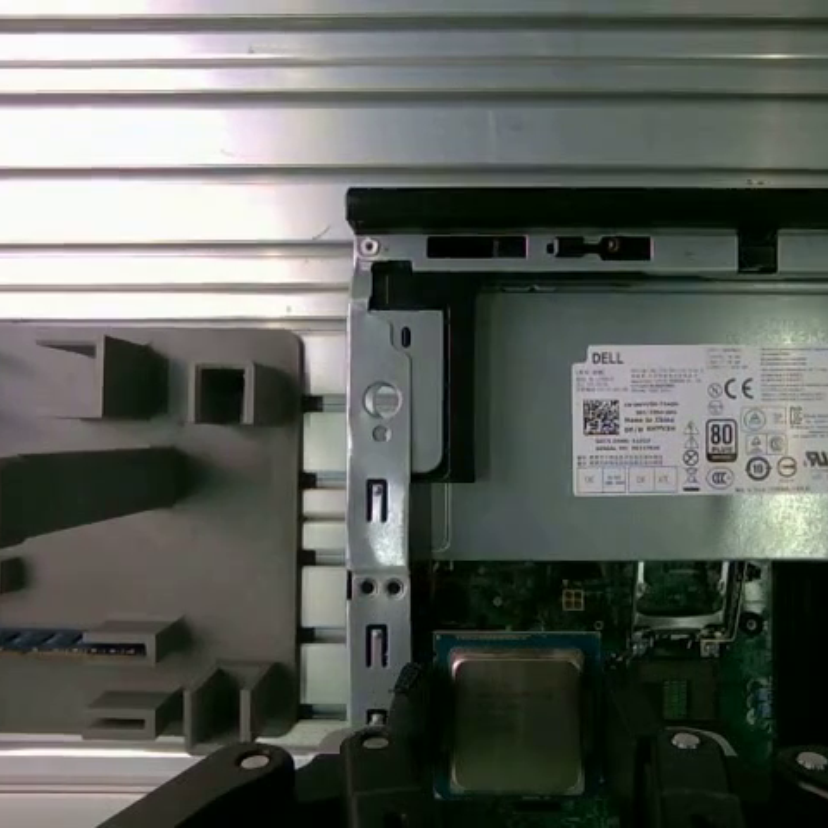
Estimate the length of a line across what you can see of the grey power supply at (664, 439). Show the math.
True size: about 7.8 cm
Edge pixels: (664, 285), (664, 559)
Size in pixels = 559 - 285 = 274 px
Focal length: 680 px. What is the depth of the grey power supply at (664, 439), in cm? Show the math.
Depth = focal length * true size / size in pixels = 680 * 7.8 / 274 = 19.4 cm
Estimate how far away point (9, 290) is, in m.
0.356
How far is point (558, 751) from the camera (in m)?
0.146
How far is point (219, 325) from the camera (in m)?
0.355
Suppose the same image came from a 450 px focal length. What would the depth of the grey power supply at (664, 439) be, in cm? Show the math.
Depth = focal length * true size / size in pixels = 450 * 7.8 / 274 = 12.8 cm
